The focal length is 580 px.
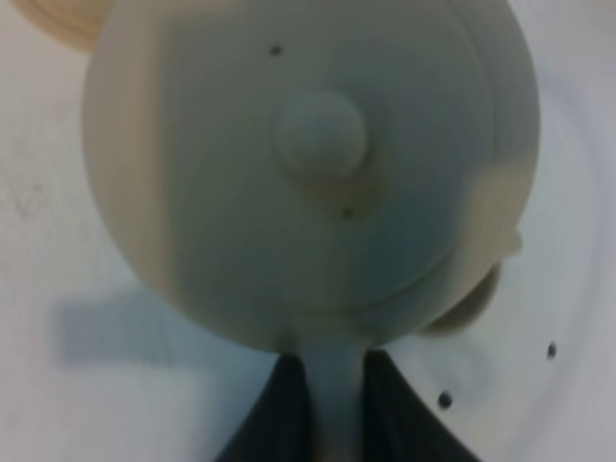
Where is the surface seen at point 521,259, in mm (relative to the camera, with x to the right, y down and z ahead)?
(101, 13, 282)

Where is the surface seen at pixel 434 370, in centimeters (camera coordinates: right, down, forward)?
(5.7, 6.3, 26.8)

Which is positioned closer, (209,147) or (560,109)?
(209,147)

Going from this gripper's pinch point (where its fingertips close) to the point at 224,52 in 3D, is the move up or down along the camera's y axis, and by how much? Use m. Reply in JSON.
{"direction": "up", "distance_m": 0.075}

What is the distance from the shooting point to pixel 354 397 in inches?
4.40

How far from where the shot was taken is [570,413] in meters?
0.316

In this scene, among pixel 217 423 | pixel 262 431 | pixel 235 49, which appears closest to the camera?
pixel 262 431

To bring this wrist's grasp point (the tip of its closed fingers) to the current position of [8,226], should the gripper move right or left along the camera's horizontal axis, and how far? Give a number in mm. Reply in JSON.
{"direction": "left", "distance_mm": 103}

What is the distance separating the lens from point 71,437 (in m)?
0.212

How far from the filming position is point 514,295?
0.284 metres

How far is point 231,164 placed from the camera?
148 millimetres

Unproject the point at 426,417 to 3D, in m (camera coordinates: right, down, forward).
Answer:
(0.018, 0.028, 0.089)

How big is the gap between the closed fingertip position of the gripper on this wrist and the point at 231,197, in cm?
5.2

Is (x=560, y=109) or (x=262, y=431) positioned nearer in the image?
(x=262, y=431)

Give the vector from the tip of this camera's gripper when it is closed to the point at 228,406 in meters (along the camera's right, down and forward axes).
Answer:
(-0.035, 0.040, 0.117)

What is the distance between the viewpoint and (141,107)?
0.146 meters

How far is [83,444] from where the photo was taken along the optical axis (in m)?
0.214

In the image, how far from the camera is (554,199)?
0.937 feet

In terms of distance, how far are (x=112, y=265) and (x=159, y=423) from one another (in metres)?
0.063

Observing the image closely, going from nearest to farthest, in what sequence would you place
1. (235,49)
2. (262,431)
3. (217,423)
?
(262,431)
(235,49)
(217,423)

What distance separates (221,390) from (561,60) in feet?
0.701

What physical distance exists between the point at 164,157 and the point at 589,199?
0.232 meters

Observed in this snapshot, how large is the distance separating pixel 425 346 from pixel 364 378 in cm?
16.4

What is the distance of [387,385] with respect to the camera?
0.325 ft

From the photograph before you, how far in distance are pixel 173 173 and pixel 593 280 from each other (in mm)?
243

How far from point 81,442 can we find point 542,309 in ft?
0.710

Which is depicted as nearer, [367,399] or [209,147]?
[367,399]
